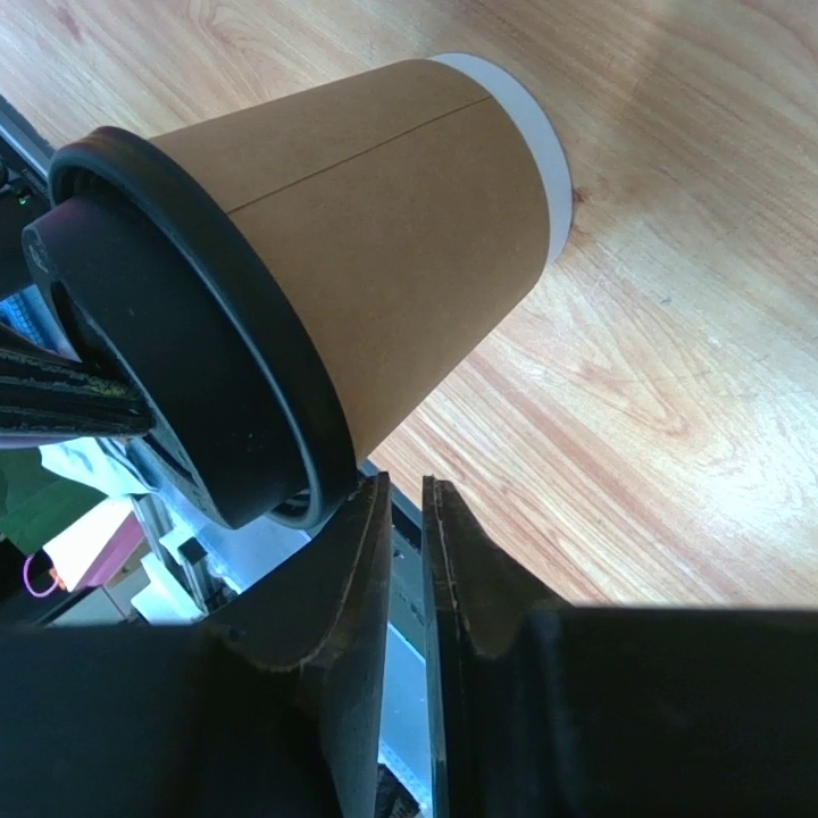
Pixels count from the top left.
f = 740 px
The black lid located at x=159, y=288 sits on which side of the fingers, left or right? Left.
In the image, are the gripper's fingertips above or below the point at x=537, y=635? Above.
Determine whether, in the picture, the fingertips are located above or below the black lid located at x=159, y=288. Below.
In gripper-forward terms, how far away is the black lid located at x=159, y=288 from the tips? 1.0cm.
